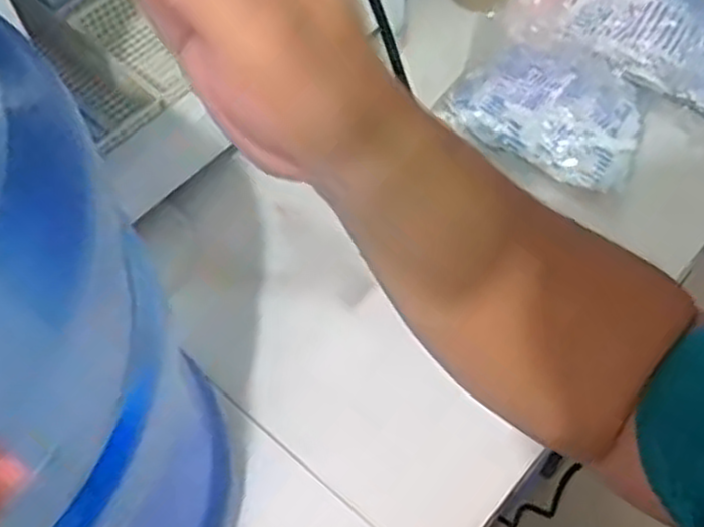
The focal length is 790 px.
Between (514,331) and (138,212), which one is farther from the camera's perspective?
(138,212)

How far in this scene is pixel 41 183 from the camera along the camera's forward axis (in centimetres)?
29.4

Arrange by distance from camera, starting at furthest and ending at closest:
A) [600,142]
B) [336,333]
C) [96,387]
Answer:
[600,142], [336,333], [96,387]

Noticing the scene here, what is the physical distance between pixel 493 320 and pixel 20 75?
19.7 centimetres

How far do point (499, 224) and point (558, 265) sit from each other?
3.6cm

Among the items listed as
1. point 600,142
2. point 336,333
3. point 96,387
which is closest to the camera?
point 96,387

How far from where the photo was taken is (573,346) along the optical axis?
32.5 centimetres

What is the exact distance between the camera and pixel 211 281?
24.80 inches

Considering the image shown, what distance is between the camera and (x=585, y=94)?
679mm

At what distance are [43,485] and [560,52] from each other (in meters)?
0.593

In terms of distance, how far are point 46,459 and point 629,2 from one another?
66.4 cm

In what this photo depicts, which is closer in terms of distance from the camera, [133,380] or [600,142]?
[133,380]

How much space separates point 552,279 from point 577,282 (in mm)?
16

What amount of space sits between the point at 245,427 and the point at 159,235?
16.2 cm

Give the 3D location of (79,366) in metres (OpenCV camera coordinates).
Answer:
(-0.102, 0.039, 0.310)

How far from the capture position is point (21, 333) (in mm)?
296

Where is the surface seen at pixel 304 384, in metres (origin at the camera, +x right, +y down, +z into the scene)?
(-0.034, 0.091, 0.594)

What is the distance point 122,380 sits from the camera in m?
0.322

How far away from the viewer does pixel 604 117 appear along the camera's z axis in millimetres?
672

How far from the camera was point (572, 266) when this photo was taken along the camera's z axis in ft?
1.042

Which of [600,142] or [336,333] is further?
[600,142]

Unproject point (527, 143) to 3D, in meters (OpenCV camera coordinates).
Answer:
(0.153, -0.104, 0.675)

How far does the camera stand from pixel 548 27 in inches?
29.59
